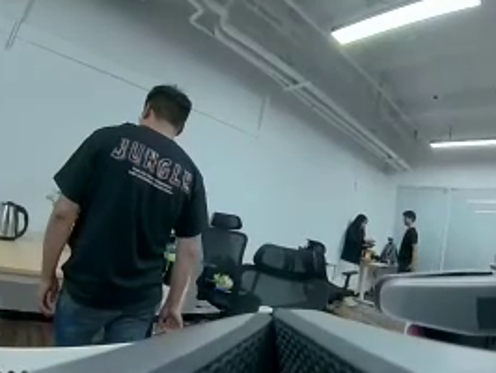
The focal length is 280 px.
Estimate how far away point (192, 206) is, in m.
1.057
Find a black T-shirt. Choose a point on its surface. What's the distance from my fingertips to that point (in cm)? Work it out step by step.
Where the fingertips would meet: at (290, 302), depth ≈ 11.0 cm
Black T-shirt: at (124, 224), depth ≈ 86.8 cm
Ahead = object depth − fingertip depth = 86.8 − 11.0 = 75.8 cm
Right of the fingertips ≈ -49.5 cm
Down from the fingertips ≈ 11.9 cm
Total distance = √(ahead² + right² + down²) = √(75.8² + (-49.5)² + 11.9²) = 91.3 cm
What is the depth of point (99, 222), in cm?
84.1
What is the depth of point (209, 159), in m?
2.940
